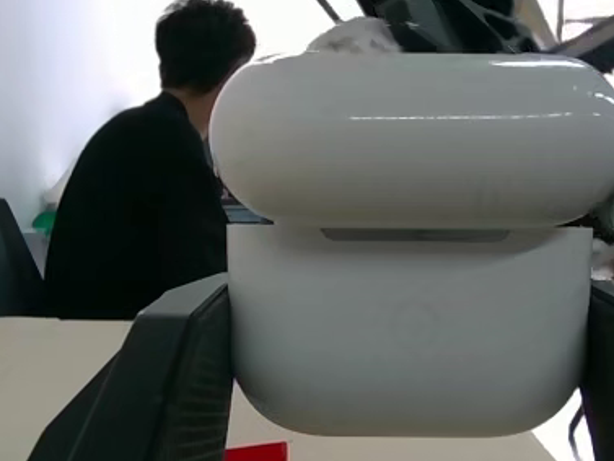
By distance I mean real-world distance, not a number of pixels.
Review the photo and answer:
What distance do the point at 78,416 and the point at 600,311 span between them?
65 mm

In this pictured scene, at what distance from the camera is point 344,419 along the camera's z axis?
88 mm

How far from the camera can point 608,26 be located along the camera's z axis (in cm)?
19.8

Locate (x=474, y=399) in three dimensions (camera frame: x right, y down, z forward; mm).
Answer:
(22, 23, 84)

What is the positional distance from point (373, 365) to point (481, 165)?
3.0 cm

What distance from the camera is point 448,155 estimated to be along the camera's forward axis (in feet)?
0.243

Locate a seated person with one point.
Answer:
(147, 196)

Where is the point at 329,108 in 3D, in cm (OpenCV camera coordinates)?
(0.3, -1.4, 7.7)

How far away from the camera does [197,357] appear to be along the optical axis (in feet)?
0.250

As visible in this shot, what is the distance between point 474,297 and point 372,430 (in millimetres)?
24

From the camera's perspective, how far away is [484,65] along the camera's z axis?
7.8 cm

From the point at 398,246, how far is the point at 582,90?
0.098 ft

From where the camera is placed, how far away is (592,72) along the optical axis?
0.256 feet

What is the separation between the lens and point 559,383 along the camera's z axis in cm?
8.3

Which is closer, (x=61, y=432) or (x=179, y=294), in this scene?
(x=61, y=432)

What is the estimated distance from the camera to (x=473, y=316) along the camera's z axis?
83mm
